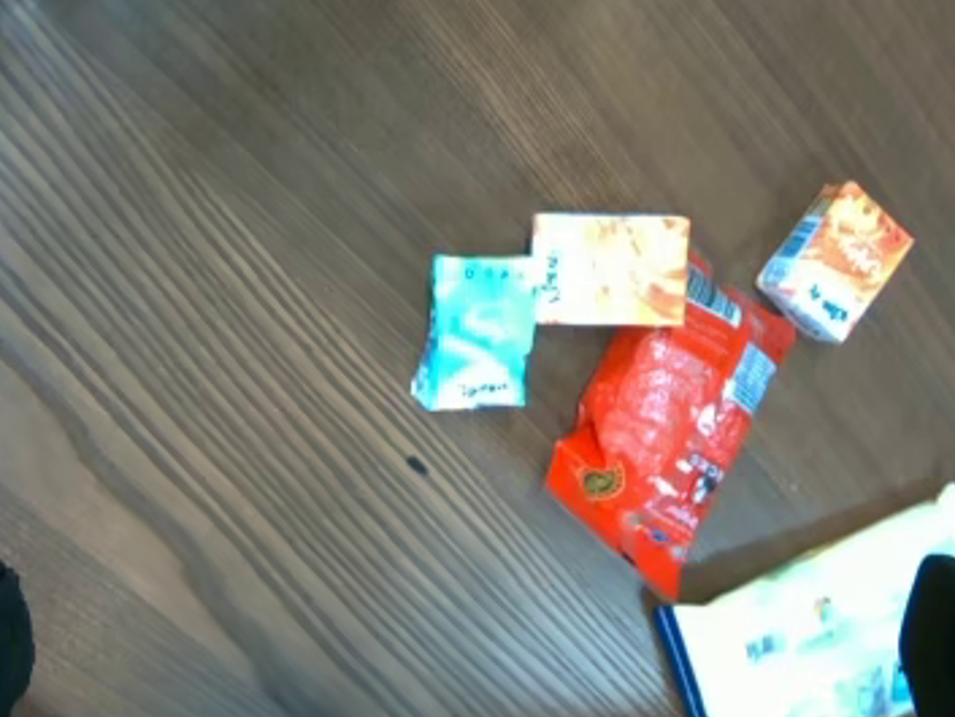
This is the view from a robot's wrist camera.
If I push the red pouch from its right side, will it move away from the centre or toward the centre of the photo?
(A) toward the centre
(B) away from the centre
A
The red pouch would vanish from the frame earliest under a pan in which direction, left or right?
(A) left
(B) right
A
